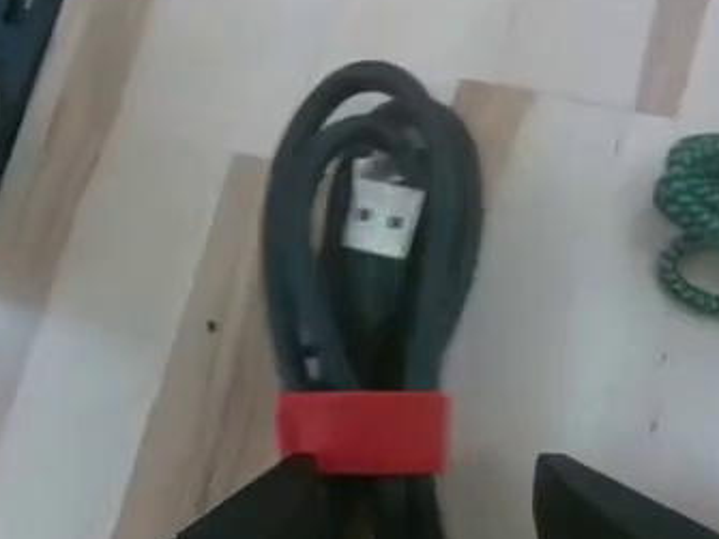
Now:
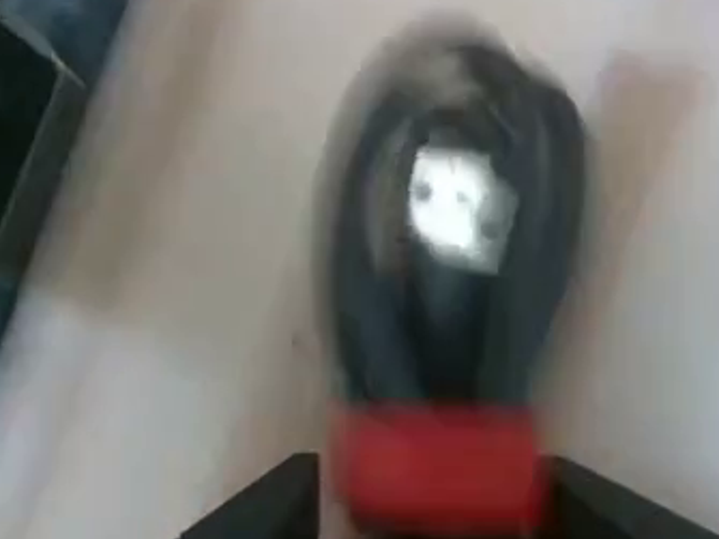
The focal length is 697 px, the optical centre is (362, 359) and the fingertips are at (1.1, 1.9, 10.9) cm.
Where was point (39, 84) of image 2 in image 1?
out of view
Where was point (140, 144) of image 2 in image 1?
[69, 155]
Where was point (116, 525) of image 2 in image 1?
[55, 502]
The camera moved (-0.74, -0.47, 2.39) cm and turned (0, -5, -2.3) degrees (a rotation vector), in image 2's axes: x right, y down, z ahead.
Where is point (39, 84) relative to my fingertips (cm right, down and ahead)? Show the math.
Same point in image 1: out of view, so can't triangulate
Estimated depth ≈ 13.0 cm
Right of the camera = (x - centre x) · depth / focal length = (39 - 362) · 13.0 / 697 = -6.0 cm
Down from the camera = (y - centre y) · depth / focal length = (84 - 359) · 13.0 / 697 = -5.1 cm
Offset = (right, down, depth) - fingertips = (-6.0, -5.1, 13.0) - (1.1, 1.9, 10.9) = (-7.1, -7.0, 2.1) cm
Would closing now pinch that exact spot? no
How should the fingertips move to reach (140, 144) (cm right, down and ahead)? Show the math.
Same point in image 1: (69, 155)
Lens distortion: small, but the shift is too small to rely on once the turn is undone
Estimated depth ≈ 14.3 cm
Right of the camera = (x - centre x) · depth / focal length = (140 - 362) · 14.3 / 697 = -4.6 cm
Down from the camera = (y - centre y) · depth / focal length = (144 - 359) · 14.3 / 697 = -4.4 cm
Offset = (right, down, depth) - fingertips = (-4.6, -4.4, 14.3) - (1.1, 1.9, 10.9) = (-5.7, -6.3, 3.4) cm
Would closing now pinch that exact spot? no
